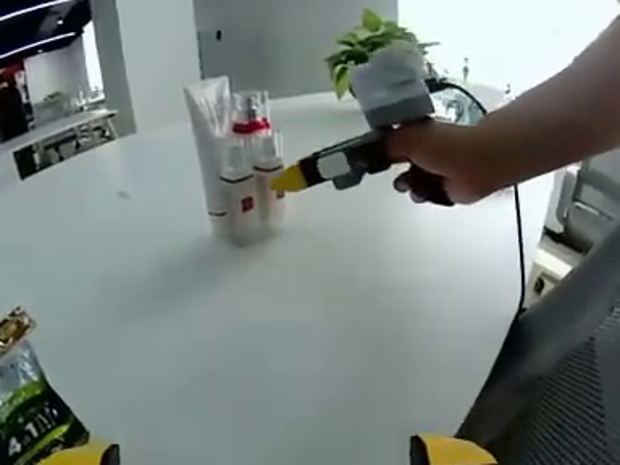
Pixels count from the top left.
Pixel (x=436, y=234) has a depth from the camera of 16.1 inches.
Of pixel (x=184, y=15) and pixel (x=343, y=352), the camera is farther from pixel (x=184, y=15).
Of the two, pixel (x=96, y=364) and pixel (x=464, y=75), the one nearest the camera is pixel (x=96, y=364).
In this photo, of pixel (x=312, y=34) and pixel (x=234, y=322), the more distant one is pixel (x=312, y=34).
